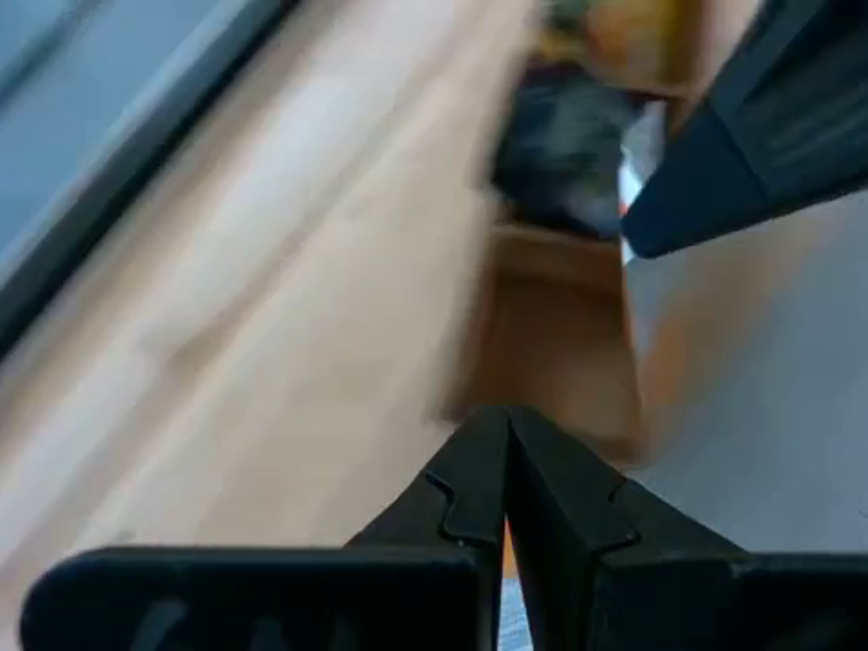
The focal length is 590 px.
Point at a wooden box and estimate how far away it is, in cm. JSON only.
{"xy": [554, 344], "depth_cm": 27.4}
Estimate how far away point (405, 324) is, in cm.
28.7
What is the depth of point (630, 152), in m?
0.241
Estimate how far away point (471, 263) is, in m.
0.292
